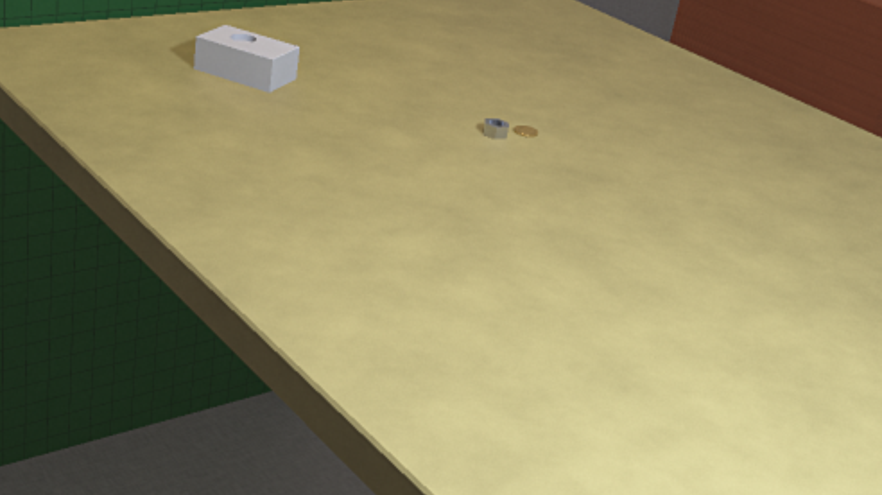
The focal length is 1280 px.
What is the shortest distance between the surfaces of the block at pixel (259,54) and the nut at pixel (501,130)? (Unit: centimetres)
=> Approximately 17 cm.
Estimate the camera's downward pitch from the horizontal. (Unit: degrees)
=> Approximately 27 deg.
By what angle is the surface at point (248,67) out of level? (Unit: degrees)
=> Approximately 90 deg.
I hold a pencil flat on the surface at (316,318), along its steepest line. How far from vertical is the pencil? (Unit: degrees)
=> Approximately 90 deg.
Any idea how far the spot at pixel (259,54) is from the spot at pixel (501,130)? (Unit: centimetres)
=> Approximately 21 cm.
